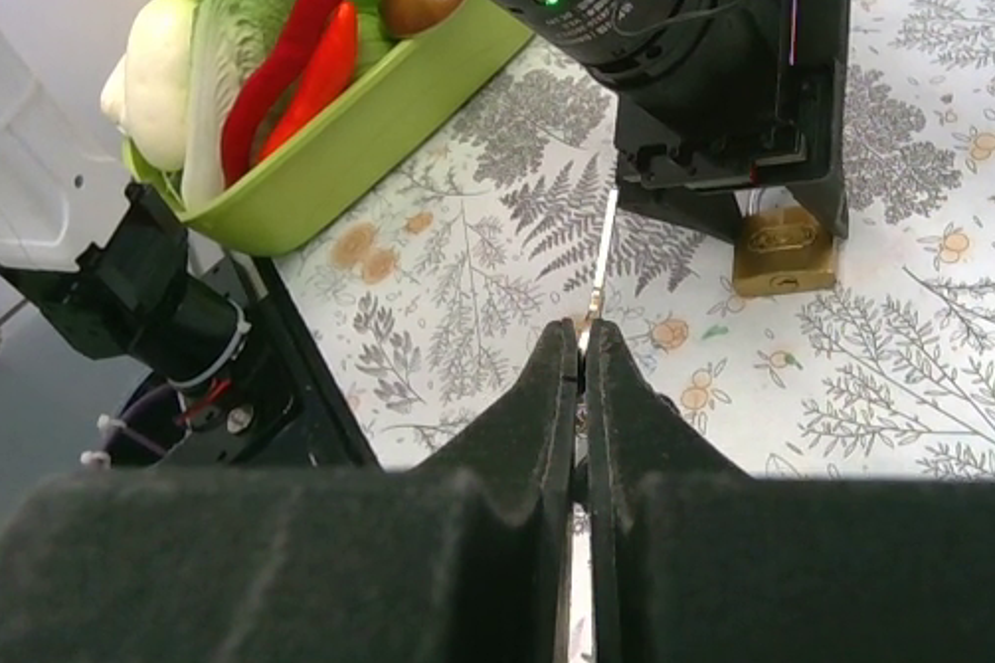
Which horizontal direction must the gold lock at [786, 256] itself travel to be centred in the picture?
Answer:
left
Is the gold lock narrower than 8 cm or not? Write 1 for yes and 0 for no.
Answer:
1
